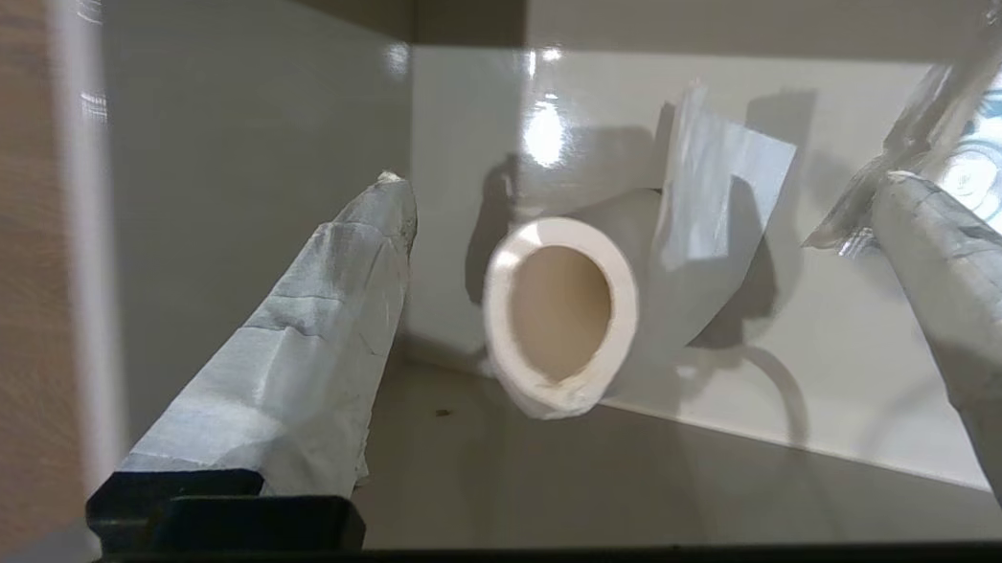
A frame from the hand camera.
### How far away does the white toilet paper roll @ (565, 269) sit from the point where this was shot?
211 mm

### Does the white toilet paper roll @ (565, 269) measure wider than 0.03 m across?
Yes

